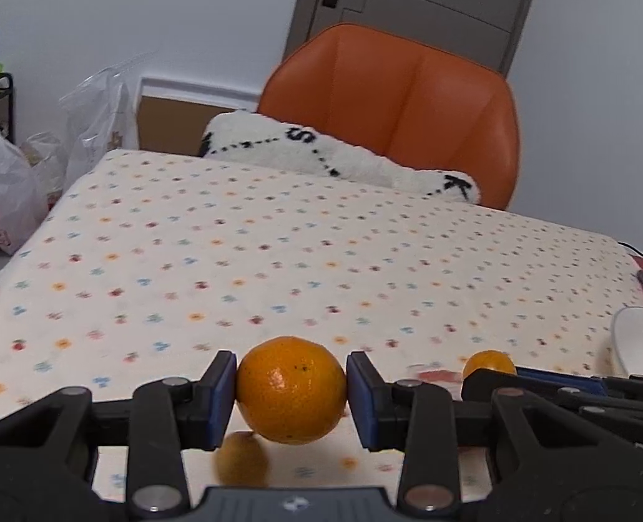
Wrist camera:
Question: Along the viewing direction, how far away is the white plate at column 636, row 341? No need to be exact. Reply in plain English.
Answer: It's about 34 centimeters away.

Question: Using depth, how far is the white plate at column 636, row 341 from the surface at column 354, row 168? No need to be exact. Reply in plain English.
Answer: It's about 52 centimeters.

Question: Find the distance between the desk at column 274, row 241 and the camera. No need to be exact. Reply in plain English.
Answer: Around 37 centimeters.

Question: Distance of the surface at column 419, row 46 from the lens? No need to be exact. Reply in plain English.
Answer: Looks like 83 centimeters.

